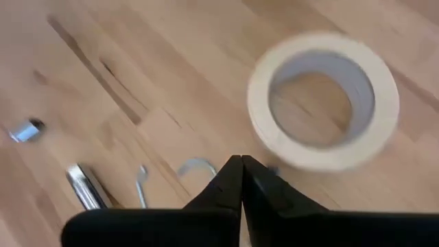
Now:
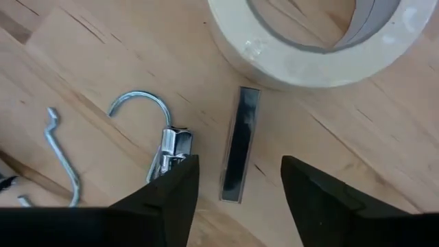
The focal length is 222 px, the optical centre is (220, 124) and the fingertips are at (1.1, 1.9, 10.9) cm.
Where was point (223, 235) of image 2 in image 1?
out of view
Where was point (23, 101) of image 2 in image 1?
[128, 161]
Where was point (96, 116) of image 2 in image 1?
[170, 176]
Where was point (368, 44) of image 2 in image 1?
[354, 142]
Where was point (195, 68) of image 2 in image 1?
[237, 148]
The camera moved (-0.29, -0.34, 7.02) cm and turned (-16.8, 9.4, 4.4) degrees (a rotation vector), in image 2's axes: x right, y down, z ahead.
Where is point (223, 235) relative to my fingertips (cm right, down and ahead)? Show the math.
Same point in image 1: out of view, so can't triangulate
Depth ~ 15.4 cm
Right of the camera = (x - centre x) * depth / focal length = (223 - 220) * 15.4 / 222 = 0.2 cm
Down from the camera = (y - centre y) * depth / focal length = (235 - 124) * 15.4 / 222 = 7.7 cm
From the fingertips = (right, down, depth) - fingertips = (0.2, 7.7, 15.4) - (1.1, 1.9, 10.9) = (-0.9, 5.8, 4.5) cm
Would the fingertips close on that exact spot? no
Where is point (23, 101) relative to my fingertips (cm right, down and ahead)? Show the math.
Same point in image 1: (128, 161)
Lens distortion: small
Corrected for the turn = (128, 161) rotated by (16.8, -9.4, -4.4) degrees = (84, 105)
Shift in x = 84 - 23 = 61 px
Pixels from centre = 84 - 220 = -136 px
Depth = (focal length * move right - pixels from centre * move ahead) / shift = (222 * (-0.29) - (-136) * 7.02) / 61 = (-64.38 - (-954.72)) / 61 = 890.34 / 61 = 14.6 cm
Right of the camera ~ -13.1 cm
Down from the camera ~ -1.6 cm
From the fingertips = (right, down, depth) - fingertips = (-13.1, -1.6, 14.6) - (1.1, 1.9, 10.9) = (-14.2, -3.5, 3.7) cm
Would the fingertips close on that exact spot? no
